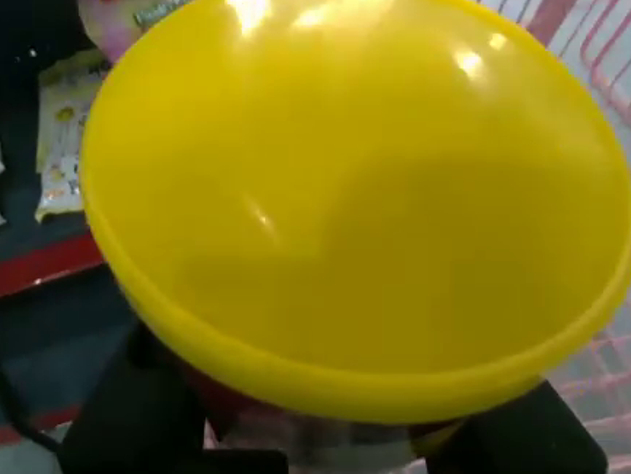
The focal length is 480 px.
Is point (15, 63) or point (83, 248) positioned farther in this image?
point (15, 63)

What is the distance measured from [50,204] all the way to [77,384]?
0.461 m

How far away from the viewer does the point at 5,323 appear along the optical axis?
87.7 cm

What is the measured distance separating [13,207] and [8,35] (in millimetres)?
243

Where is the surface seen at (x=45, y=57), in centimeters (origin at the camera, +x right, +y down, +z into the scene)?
(-37.1, -24.7, 62.3)

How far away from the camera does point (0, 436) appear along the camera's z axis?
2.636 ft

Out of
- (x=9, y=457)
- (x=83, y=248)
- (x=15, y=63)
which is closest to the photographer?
(x=83, y=248)

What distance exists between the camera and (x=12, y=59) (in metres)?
0.610

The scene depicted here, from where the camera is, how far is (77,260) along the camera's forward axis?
0.516 metres

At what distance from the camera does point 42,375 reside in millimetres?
831

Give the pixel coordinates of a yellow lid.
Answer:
[360, 199]

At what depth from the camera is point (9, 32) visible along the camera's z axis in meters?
0.584

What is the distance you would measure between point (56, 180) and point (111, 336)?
1.420ft

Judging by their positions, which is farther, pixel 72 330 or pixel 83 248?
pixel 72 330

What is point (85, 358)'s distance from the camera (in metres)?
0.837

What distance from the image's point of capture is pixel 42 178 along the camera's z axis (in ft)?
1.692

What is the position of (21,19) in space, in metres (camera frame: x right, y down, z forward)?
(-0.377, -0.279, 0.576)
